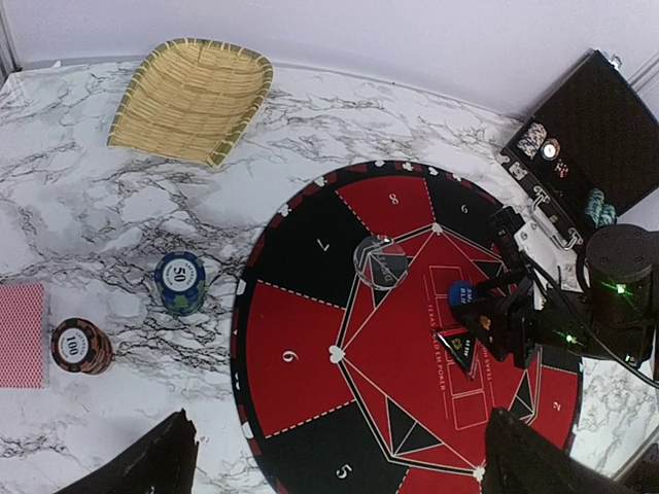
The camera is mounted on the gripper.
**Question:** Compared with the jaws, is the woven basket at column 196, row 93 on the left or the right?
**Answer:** Left.

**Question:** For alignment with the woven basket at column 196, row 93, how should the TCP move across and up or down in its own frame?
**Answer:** Left: 178 millimetres, then up: 112 millimetres.

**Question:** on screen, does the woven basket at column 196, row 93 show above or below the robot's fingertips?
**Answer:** Above.

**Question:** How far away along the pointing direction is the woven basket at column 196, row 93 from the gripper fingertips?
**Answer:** Approx. 369 millimetres.

